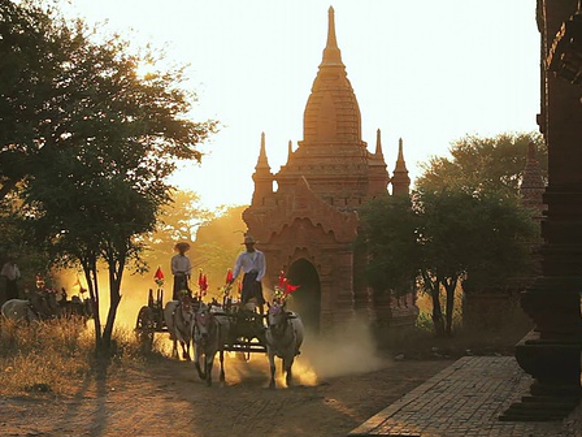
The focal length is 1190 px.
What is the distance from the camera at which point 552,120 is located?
44.1ft

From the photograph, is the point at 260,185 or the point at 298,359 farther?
the point at 260,185

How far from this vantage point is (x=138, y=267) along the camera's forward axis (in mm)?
24603

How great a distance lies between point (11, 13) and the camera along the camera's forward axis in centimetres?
1547

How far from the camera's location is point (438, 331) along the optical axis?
1217 inches

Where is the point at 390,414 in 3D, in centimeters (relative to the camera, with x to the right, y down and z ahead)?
(111, 219, 1333)

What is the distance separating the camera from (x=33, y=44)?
16131 mm

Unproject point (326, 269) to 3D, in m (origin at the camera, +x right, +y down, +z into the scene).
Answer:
(1.11, 1.59, 36.90)

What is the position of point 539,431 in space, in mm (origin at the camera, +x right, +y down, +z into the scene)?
(2329, 1989, 11188)

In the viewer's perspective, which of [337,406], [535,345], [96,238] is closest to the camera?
[535,345]

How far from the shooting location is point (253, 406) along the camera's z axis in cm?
1614

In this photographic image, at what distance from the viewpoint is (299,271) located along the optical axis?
38.2 m

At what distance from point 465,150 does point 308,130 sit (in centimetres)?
2950

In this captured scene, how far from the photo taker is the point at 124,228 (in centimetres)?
2363

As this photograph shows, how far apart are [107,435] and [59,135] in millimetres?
16274

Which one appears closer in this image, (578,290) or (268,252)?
(578,290)

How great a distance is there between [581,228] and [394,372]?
9.68 meters

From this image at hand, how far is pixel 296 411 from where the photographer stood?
15.7 metres

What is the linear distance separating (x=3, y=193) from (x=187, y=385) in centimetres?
1185

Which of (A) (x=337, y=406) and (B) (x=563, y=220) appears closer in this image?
(B) (x=563, y=220)

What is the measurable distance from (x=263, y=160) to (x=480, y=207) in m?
15.9

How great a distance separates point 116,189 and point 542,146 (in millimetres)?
46785

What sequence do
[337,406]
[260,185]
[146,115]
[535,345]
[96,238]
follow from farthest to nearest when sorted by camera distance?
1. [260,185]
2. [146,115]
3. [96,238]
4. [337,406]
5. [535,345]
